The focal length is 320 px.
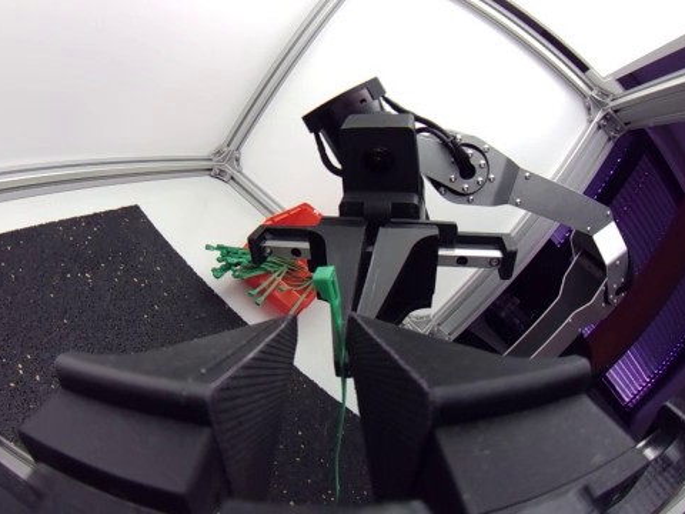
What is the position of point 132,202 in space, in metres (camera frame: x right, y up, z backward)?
(-0.390, 0.097, -0.504)

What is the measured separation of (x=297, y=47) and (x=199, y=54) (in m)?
0.28

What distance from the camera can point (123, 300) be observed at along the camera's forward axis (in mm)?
342

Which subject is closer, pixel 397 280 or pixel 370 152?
pixel 397 280

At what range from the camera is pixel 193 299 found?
433 millimetres

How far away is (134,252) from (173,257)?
6.7 centimetres

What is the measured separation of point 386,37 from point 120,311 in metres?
0.78

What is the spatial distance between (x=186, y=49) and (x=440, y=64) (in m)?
0.56

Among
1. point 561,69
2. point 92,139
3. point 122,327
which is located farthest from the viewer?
point 561,69

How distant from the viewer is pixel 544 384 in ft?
0.13

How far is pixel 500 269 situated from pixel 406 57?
0.68m

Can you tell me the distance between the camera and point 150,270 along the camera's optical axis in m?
0.41

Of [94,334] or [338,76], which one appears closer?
[94,334]

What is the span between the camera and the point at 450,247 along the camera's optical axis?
180 mm

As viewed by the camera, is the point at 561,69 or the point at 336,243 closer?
the point at 336,243

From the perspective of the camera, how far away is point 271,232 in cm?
20.6

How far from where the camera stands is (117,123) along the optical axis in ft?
1.49

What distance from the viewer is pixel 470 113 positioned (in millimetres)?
653

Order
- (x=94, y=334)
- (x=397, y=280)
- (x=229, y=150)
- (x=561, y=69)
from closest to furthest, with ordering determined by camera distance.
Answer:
(x=397, y=280) → (x=94, y=334) → (x=561, y=69) → (x=229, y=150)

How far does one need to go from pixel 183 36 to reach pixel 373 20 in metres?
0.46

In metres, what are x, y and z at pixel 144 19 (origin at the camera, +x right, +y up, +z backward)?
(-0.310, 0.373, -0.337)

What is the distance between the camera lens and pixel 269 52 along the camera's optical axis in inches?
26.27

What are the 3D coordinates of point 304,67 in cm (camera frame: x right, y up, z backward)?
(-9.1, 47.9, -71.9)
